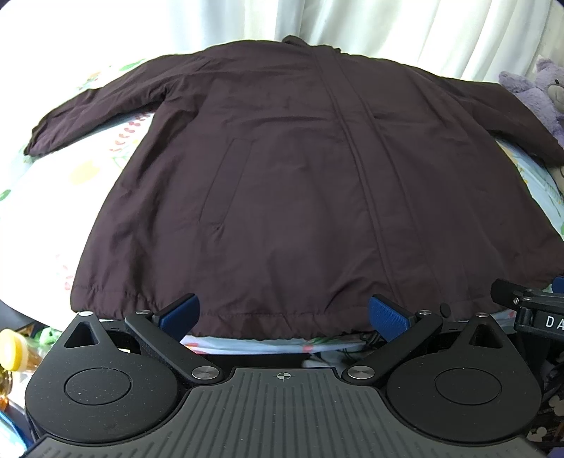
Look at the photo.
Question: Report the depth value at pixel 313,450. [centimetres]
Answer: 3.7 cm

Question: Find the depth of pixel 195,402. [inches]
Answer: 1.9 in

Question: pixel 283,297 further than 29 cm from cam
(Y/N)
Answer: N

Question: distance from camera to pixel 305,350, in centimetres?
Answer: 20.7 cm

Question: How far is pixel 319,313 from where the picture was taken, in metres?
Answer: 0.213 m

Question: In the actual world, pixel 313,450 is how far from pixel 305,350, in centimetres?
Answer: 18.0 cm

